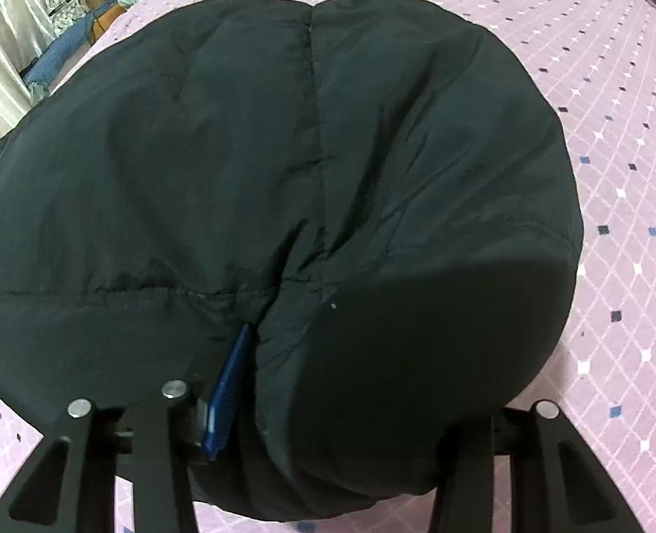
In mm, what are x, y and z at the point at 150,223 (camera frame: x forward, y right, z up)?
(132, -78, 18)

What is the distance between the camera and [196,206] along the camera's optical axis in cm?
13.4

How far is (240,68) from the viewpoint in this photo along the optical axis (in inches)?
5.87

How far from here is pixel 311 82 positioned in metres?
0.14

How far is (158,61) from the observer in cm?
15.5

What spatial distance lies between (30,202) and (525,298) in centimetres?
23.3

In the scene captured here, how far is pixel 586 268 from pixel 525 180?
0.08m

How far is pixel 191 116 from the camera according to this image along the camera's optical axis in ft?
0.47

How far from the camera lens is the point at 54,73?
0.91m

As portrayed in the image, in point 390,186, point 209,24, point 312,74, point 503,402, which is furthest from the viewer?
point 209,24

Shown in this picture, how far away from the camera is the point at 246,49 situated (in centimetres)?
15.3

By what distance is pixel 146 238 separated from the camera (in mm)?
131

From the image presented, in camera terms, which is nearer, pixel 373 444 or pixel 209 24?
pixel 373 444

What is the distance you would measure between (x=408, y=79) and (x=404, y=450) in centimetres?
14.0

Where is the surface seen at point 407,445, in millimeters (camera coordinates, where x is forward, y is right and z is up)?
(73, 20, -44)

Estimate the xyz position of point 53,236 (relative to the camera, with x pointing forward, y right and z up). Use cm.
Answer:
(13.1, -14.2, 1.2)

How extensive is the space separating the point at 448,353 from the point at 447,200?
54mm

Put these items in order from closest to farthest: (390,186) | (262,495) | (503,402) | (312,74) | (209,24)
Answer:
1. (503,402)
2. (262,495)
3. (390,186)
4. (312,74)
5. (209,24)

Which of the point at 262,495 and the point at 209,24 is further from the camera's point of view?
the point at 209,24

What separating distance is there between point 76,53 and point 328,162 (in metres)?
1.71

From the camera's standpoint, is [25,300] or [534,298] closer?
[534,298]

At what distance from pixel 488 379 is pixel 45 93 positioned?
167.4 cm

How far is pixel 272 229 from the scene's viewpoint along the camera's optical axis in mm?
127
